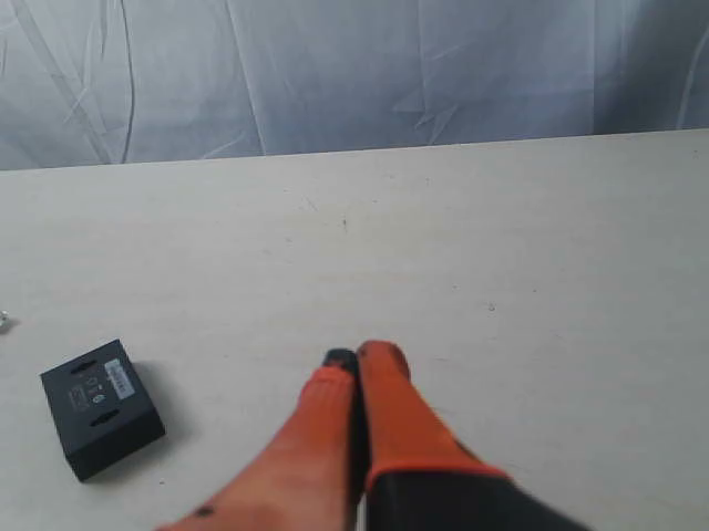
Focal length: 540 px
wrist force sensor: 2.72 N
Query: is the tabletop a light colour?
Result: yes, it's pale
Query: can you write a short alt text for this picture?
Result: an orange and black gripper reaches over a mostly bare, pale tabletop with a grey sheet behind it.
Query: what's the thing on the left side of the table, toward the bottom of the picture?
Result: a small black box with a white label
Query: Camera distance of the box at 101,407 in centimeters?
Result: 33.4
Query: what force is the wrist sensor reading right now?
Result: the wrist force sensor reads 2.72 N.
Query: Please report the distance between the lens and pixel 161,152. Use centimeters.
Result: 87.9
